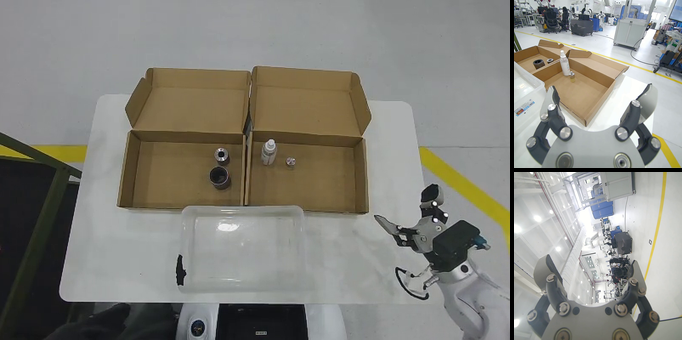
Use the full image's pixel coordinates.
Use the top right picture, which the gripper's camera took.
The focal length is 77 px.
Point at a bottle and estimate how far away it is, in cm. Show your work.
Pixel: (564, 65)
Opposite edges: (561, 50), (567, 75)
Apparent size = √((567 − 561)² + (75 − 50)²) = 26 px
Real size ≈ 14.2 cm
Distance = focal length × real size ÷ apparent size = 77 × 14.2 ÷ 26 = 42.1 cm
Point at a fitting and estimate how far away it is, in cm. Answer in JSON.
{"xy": [572, 77], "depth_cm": 39.8}
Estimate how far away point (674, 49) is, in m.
1.849
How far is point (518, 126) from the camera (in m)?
0.245
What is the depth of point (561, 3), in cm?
487.2
